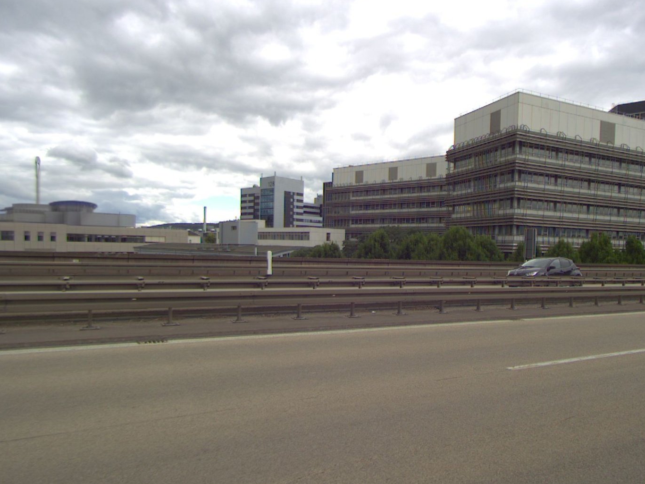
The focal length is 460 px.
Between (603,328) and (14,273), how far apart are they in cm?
1197

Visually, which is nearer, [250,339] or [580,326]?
[250,339]

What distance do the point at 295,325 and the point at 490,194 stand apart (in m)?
74.5

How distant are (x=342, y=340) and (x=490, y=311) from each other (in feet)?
17.9

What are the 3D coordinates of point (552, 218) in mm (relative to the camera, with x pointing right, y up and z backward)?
(38567, 3840, -75404)

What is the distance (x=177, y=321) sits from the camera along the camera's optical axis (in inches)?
348

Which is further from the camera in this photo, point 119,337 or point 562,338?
point 562,338

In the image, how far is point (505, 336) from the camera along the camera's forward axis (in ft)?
27.5

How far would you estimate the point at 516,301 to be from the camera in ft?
44.9

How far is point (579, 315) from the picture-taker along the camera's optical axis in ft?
38.1

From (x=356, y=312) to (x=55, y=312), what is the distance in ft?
19.3

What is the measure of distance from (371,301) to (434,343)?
4199 millimetres

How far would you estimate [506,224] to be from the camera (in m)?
74.5

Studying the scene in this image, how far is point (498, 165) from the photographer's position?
77.1 metres

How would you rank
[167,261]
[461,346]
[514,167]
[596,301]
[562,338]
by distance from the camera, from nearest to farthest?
[461,346] < [562,338] < [596,301] < [167,261] < [514,167]

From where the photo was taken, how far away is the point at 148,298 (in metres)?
8.60

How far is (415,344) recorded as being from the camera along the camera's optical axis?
7508 millimetres

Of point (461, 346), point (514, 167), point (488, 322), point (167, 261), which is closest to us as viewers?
point (461, 346)

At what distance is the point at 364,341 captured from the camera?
25.2ft

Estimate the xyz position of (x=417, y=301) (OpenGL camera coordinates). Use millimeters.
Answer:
(2600, -1551, -12404)

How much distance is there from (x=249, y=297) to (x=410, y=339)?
3.35m

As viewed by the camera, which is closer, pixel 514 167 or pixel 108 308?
pixel 108 308

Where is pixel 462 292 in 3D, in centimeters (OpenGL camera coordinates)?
(365, -127, -1185)
